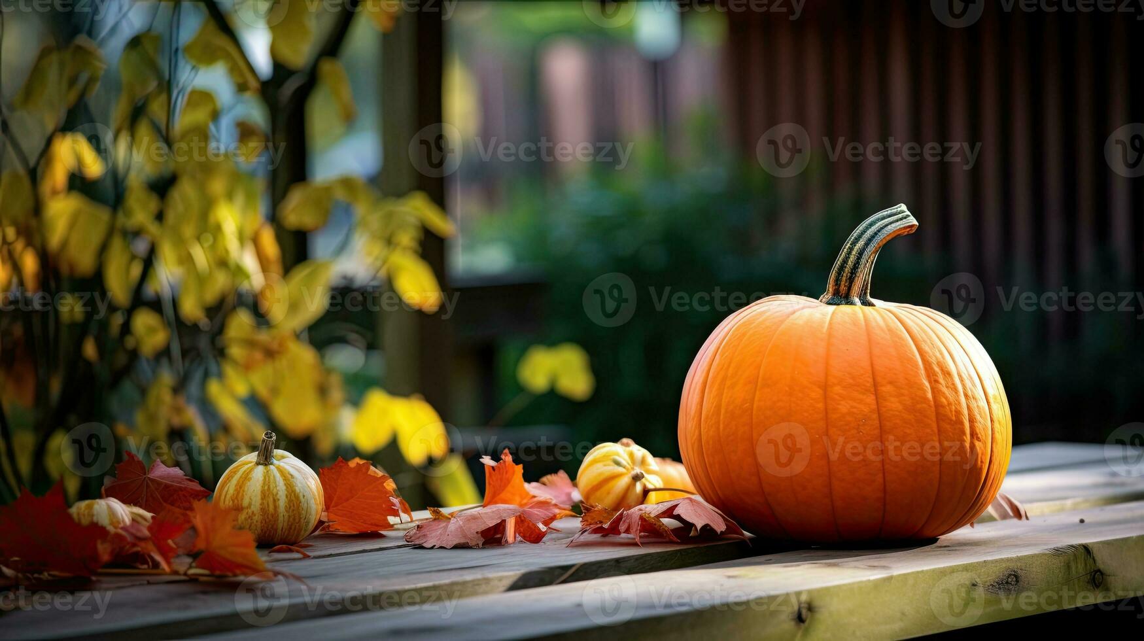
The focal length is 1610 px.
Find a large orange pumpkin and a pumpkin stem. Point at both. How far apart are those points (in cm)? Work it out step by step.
Large orange pumpkin: pixel (846, 411), depth ≈ 119.0 cm
Pumpkin stem: pixel (865, 256), depth ≈ 124.9 cm
Gap in the image plane ≈ 12.0 cm
Depth gap = 124.9 − 119.0 = 5.9 cm
Distance = √(gap in the image plane² + depth gap²) = √(12.0² + 5.9²) = 13.4 cm
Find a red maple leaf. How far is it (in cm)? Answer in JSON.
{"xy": [656, 524], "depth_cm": 118.5}
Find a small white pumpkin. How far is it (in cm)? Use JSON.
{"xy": [273, 494], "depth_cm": 116.1}
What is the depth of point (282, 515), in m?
1.168
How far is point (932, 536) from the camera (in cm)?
124.6
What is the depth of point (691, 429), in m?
1.262
